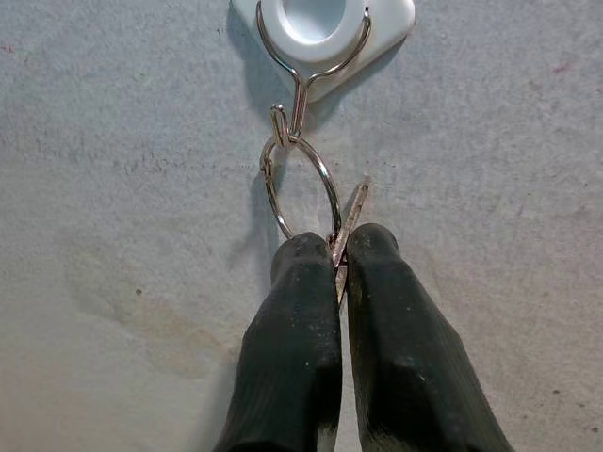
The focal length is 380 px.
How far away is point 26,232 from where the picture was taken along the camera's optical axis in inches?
7.67

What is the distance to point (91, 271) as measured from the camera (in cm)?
19.4

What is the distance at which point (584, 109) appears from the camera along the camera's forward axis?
3.91 inches

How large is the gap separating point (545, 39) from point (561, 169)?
0.116ft

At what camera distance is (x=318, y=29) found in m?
0.107

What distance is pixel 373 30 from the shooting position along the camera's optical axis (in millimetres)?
104

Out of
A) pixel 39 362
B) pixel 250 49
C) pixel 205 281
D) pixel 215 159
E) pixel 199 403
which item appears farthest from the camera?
pixel 39 362

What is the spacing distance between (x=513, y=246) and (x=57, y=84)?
0.179m

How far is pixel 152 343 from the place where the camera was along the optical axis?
206 mm

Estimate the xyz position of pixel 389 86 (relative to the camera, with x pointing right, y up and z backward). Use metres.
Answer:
(0.026, 0.041, -0.112)

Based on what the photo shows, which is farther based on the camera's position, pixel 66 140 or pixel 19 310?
pixel 19 310

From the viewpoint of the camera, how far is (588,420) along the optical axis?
141 mm

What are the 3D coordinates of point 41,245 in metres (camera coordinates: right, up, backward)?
(-0.136, -0.012, -0.196)

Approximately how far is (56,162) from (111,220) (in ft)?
0.114

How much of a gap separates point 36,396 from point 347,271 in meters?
0.295

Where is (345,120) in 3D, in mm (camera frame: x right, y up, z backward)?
(14, 33, -121)

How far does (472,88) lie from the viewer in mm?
105

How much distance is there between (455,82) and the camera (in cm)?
10.6

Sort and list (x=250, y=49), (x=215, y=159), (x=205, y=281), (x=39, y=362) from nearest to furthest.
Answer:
(x=250, y=49)
(x=215, y=159)
(x=205, y=281)
(x=39, y=362)

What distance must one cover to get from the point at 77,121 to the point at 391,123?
0.126 m

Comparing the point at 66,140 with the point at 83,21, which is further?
the point at 66,140

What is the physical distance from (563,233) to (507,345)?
4.8cm

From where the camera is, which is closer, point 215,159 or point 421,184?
point 421,184
